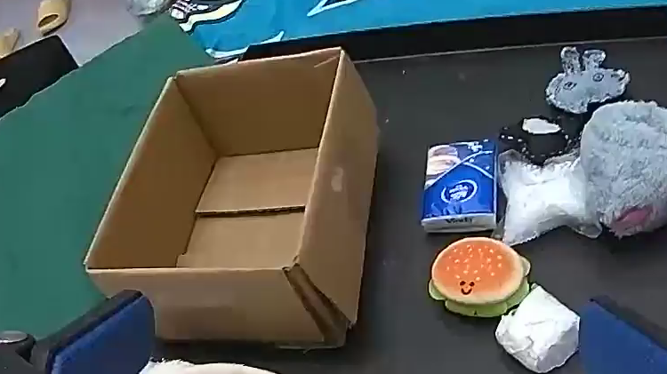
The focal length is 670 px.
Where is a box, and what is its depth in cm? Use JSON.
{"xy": [239, 208], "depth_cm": 51.1}
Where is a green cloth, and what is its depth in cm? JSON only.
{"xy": [12, 208], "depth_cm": 63.4}
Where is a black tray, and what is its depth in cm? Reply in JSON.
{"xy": [446, 79], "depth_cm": 55.8}
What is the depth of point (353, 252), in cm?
41.2
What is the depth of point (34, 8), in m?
2.144
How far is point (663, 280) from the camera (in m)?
0.371
